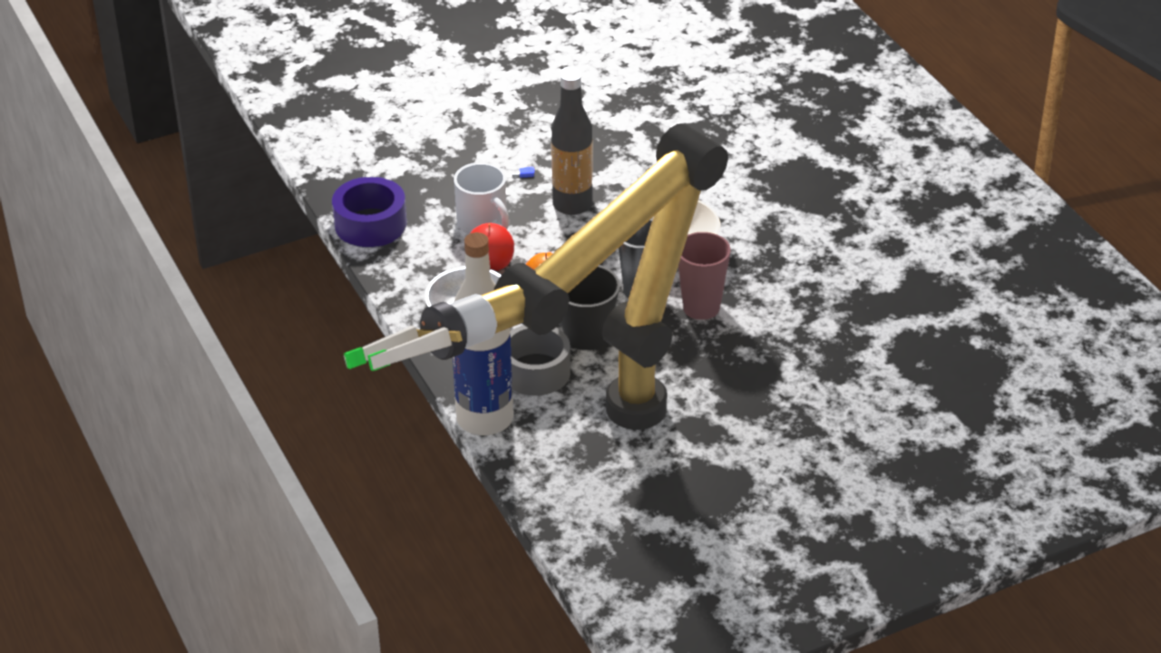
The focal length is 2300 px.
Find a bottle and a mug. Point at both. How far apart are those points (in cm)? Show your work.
Bottle: at (482, 360), depth ≈ 293.9 cm
Mug: at (481, 196), depth ≈ 329.2 cm
Offset in the image plane ≈ 23.0 cm
Depth offset = 329.2 - 293.9 = 35.3 cm
Straight-line distance = sqrt(offset in the image plane^2 + depth offset^2) = sqrt(23.0^2 + 35.3^2) = 42.1 cm
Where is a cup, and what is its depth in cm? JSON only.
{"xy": [590, 308], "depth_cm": 308.4}
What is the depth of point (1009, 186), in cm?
341.8
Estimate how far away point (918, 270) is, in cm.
327.3
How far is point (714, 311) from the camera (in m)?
3.193
